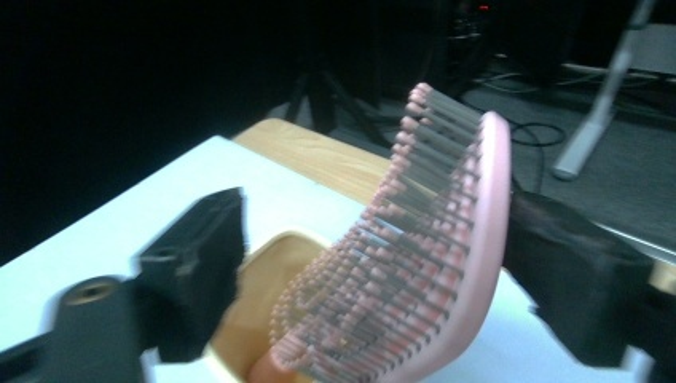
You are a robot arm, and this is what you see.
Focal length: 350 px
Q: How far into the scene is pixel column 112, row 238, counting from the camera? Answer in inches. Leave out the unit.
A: 14.5
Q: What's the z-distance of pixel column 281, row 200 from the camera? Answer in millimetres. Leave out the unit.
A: 380
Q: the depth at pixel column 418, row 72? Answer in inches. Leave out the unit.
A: 54.7
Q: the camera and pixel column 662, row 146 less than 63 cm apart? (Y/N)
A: N
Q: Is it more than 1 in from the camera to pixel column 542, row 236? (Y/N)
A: Y
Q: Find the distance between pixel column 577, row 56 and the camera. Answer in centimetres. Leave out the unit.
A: 143.9
